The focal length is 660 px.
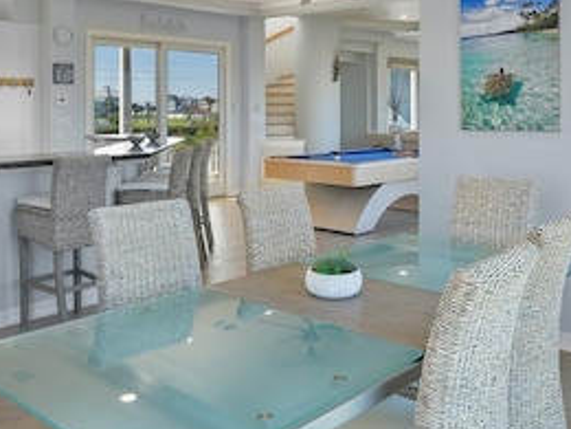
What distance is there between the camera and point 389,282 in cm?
249

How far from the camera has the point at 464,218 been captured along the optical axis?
3400 mm

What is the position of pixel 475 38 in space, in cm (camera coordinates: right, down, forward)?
(115, -106, 388)

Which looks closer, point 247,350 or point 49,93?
point 247,350

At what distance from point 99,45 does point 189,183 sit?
4.06 m

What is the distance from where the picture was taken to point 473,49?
12.8 ft

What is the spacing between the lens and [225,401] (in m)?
1.54

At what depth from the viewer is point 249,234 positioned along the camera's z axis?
287cm

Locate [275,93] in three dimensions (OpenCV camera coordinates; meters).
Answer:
(-0.18, -2.19, 11.70)

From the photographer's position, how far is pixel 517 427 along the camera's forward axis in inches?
80.2

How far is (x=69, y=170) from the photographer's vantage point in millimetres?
3852

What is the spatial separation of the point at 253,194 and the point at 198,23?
718 centimetres

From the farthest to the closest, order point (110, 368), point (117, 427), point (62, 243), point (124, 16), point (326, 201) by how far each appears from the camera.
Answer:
point (124, 16)
point (326, 201)
point (62, 243)
point (110, 368)
point (117, 427)

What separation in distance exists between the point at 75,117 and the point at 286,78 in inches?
175

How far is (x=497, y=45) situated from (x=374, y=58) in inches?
329

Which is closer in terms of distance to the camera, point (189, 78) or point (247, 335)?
point (247, 335)

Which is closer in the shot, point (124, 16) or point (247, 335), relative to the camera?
point (247, 335)

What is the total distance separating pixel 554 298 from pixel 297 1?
788cm

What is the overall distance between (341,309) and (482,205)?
4.74ft

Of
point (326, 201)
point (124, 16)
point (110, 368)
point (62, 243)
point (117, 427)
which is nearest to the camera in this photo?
point (117, 427)

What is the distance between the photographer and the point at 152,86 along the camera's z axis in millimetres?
9222

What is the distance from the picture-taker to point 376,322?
6.74 feet

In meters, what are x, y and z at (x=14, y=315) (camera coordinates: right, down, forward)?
(-1.71, 0.61, 4.36)
